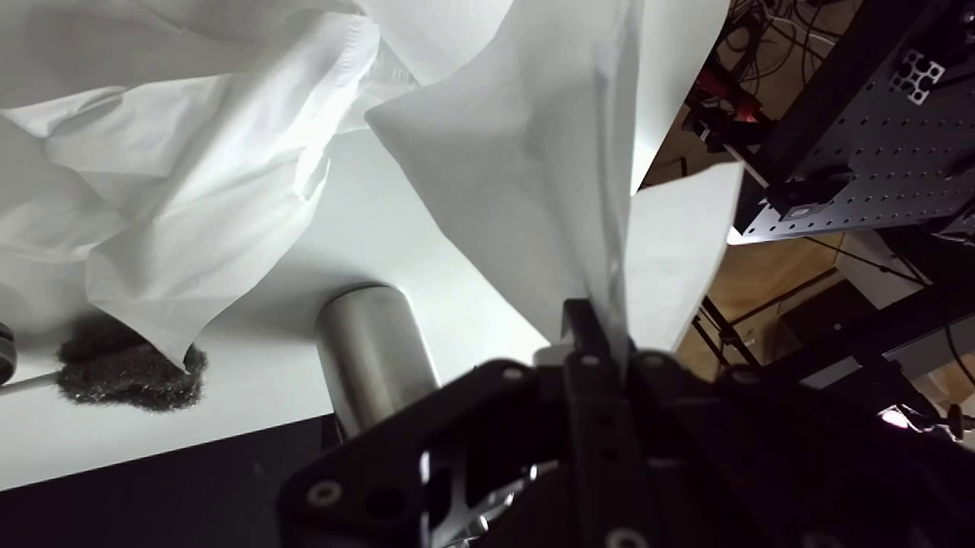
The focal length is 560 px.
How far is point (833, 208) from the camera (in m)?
0.606
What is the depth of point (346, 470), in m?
0.091
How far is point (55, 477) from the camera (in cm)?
53.2
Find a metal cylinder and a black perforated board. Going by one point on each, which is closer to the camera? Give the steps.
Metal cylinder: pixel (372, 350), depth ~ 46.3 cm
Black perforated board: pixel (891, 167), depth ~ 58.8 cm
Comparison: 46.3 < 58.8
Answer: metal cylinder
